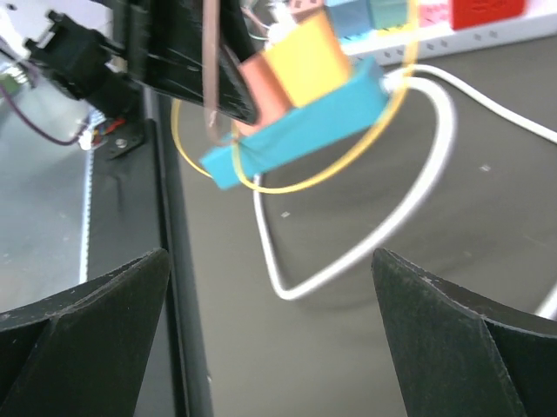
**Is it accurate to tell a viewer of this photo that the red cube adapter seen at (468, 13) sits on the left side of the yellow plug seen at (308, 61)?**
No

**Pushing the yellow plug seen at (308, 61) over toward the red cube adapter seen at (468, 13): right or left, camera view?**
Right

